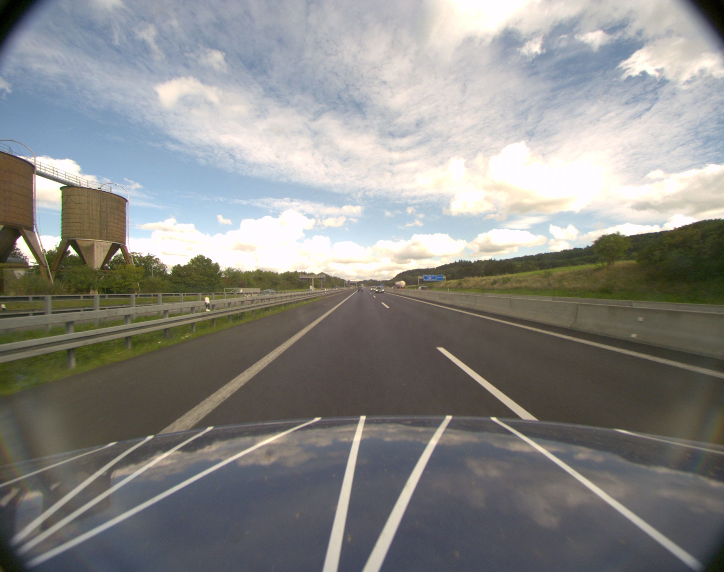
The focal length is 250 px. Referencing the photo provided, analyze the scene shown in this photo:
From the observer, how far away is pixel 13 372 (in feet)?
16.2

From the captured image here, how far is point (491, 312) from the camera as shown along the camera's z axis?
1272cm

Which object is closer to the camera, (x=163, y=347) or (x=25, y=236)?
(x=163, y=347)

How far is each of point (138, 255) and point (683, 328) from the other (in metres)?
76.9

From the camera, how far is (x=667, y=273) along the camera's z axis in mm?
21742

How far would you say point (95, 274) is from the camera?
2486 centimetres

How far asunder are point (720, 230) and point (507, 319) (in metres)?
24.3

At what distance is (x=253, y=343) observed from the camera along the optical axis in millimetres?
7945

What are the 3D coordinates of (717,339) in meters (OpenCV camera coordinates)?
(6.54, 0.94, 4.69)

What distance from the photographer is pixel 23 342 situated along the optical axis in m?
6.91

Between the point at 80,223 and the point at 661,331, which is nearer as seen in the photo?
the point at 661,331

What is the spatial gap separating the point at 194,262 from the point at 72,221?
4271 cm

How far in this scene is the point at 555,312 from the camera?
8.65 m

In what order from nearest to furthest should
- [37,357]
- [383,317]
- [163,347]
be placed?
[37,357]
[163,347]
[383,317]

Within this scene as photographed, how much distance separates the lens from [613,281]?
2764 cm

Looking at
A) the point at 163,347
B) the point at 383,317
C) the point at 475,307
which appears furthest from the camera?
the point at 475,307

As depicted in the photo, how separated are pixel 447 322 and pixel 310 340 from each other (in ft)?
19.5

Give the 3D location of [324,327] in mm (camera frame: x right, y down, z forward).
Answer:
(-1658, 1620, 10699)

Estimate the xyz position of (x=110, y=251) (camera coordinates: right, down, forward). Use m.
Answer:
(-36.12, -5.27, 36.28)

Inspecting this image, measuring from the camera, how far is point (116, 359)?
6343mm

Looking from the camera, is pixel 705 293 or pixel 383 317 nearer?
pixel 383 317

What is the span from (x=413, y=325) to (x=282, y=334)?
201 inches

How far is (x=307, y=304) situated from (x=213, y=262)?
221ft
